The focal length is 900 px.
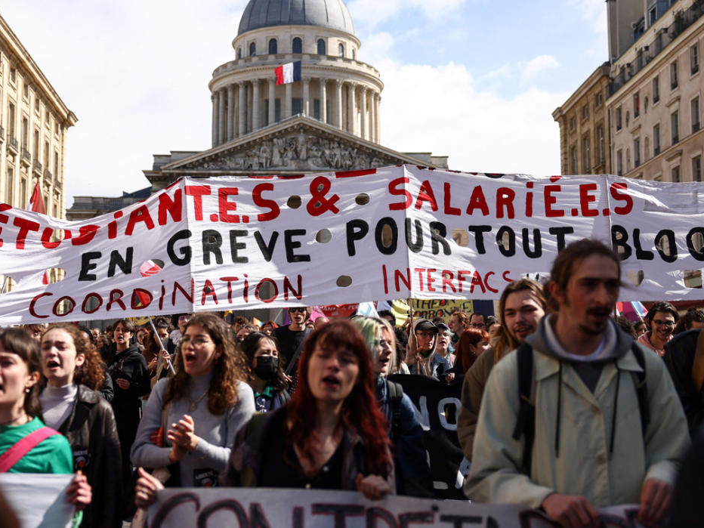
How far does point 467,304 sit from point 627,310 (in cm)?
338

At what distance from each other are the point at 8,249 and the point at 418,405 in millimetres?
2797

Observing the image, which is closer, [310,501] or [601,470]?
[601,470]

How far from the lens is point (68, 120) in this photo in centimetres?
4528

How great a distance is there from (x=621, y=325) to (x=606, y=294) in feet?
14.4

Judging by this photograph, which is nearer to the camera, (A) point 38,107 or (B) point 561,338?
(B) point 561,338

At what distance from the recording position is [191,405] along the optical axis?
13.3ft

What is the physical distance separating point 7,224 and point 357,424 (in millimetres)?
3685

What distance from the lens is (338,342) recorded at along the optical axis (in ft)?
10.0

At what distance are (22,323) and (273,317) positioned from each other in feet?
125

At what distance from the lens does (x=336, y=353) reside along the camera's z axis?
3029 millimetres

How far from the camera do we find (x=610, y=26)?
44608 millimetres

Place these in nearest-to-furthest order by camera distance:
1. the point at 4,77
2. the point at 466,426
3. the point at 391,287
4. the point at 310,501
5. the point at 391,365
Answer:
1. the point at 310,501
2. the point at 466,426
3. the point at 391,365
4. the point at 391,287
5. the point at 4,77

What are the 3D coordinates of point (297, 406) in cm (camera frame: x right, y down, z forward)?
(-18, 47, 300)

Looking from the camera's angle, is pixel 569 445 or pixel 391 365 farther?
pixel 391 365

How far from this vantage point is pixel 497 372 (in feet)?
8.59

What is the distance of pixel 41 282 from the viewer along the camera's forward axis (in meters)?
5.73

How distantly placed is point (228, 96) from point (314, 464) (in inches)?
3088

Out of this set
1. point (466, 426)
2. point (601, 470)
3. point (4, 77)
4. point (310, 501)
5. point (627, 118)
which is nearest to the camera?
point (601, 470)

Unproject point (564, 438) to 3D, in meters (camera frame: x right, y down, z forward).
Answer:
(0.59, 0.48, 2.52)

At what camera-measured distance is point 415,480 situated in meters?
3.35

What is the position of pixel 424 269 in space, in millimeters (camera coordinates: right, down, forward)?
(461, 34, 5792)

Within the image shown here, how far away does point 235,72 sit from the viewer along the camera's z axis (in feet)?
255
